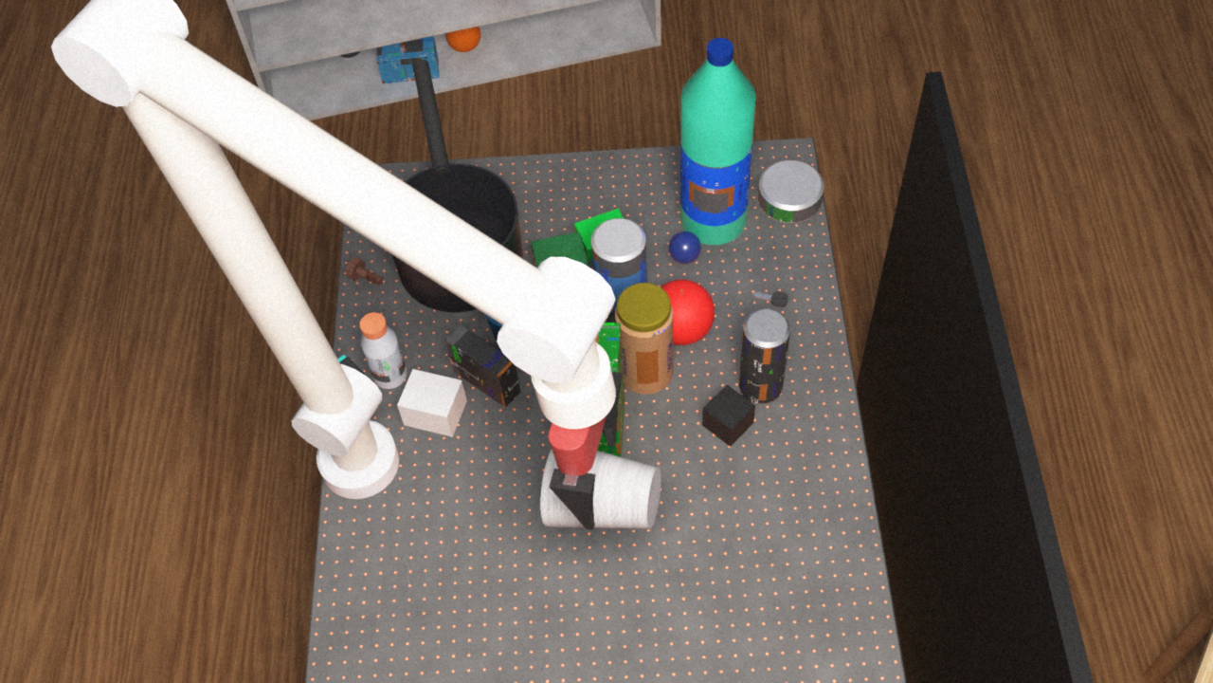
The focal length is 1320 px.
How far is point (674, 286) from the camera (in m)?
1.611
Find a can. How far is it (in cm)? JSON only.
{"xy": [764, 356], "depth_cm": 150.5}
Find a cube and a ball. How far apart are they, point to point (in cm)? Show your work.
Cube: pixel (728, 415), depth ≈ 154.2 cm
Ball: pixel (684, 248), depth ≈ 168.5 cm
Difference across the image ≈ 21.0 cm
Depth difference = 168.5 − 154.2 = 14.3 cm
Distance = √(difference across the image² + depth difference²) = √(21.0² + 14.3²) = 25.4 cm
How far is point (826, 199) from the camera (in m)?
2.713
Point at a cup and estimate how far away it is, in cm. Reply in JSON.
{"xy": [613, 494], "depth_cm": 128.3}
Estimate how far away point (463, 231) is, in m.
1.053
